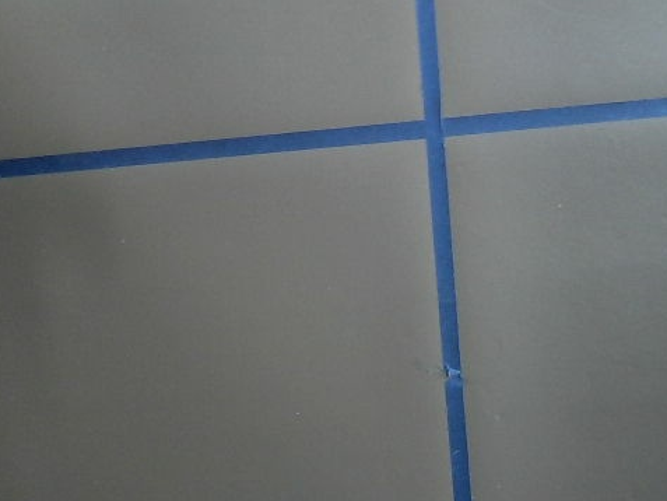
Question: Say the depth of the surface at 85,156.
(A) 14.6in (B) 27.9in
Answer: (A)

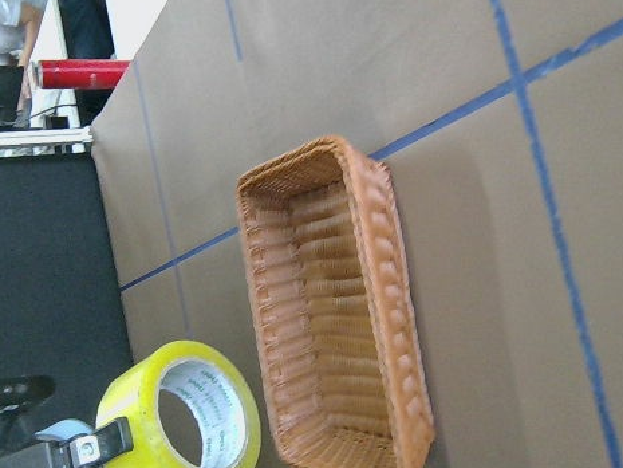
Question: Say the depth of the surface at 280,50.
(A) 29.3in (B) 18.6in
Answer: (A)

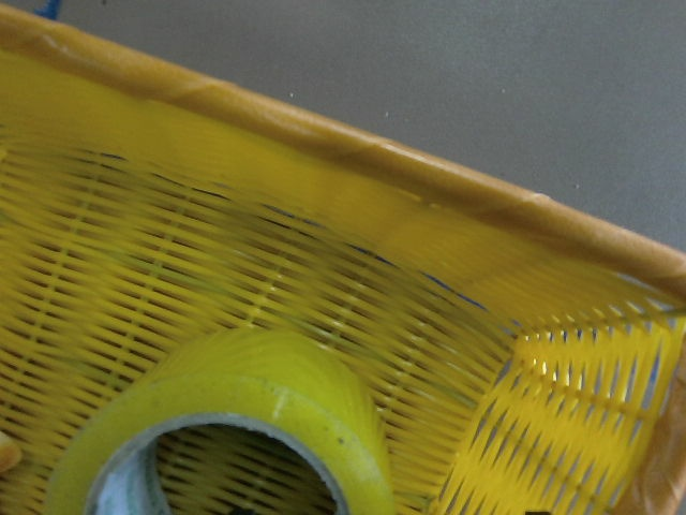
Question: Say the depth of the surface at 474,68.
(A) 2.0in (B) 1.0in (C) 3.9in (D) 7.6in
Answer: (D)

